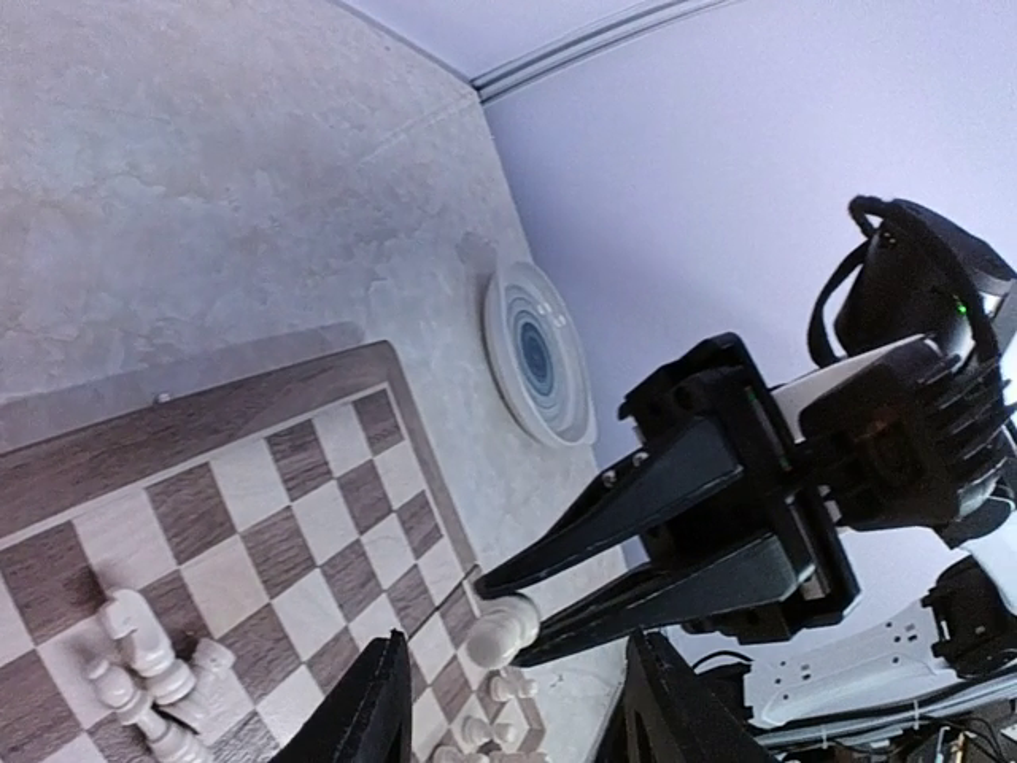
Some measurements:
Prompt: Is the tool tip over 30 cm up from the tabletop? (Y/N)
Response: N.

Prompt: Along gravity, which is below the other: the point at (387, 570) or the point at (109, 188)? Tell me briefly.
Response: It's the point at (109, 188).

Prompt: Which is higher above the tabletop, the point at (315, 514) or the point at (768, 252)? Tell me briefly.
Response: The point at (768, 252) is higher.

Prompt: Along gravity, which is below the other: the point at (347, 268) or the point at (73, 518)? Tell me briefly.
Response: The point at (347, 268) is lower.

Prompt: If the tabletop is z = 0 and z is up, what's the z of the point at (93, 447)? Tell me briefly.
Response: Its height is 2.5 cm.

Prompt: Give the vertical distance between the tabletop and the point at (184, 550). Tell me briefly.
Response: It's 2.5 cm up.

